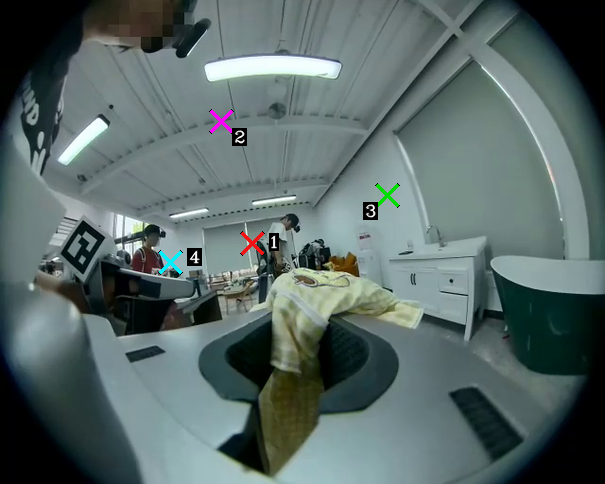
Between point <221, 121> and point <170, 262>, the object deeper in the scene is point <170, 262>.
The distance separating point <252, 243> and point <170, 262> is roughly 3.1 meters.
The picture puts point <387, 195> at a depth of 2.0 meters.
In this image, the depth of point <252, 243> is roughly 4.2 meters.
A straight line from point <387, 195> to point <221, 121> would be 2.6 meters long.
